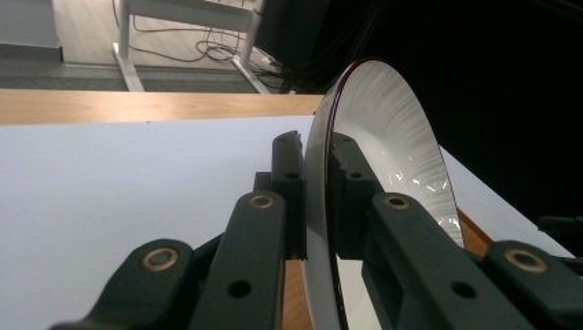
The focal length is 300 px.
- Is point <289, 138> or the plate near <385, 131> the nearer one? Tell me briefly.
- point <289, 138>
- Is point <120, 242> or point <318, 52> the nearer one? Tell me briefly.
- point <120, 242>
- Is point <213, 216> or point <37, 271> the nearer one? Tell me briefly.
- point <37, 271>
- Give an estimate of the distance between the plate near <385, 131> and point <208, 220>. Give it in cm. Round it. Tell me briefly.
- Looks like 19cm.
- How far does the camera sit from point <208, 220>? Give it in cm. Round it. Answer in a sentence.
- It's 30cm away.
